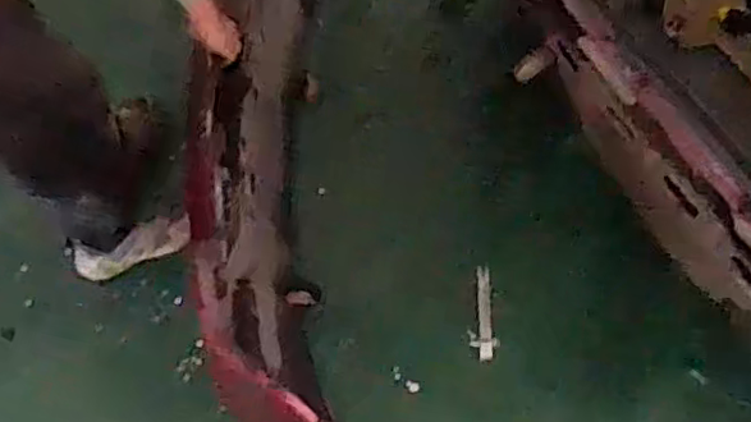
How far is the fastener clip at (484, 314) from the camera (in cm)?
155.7
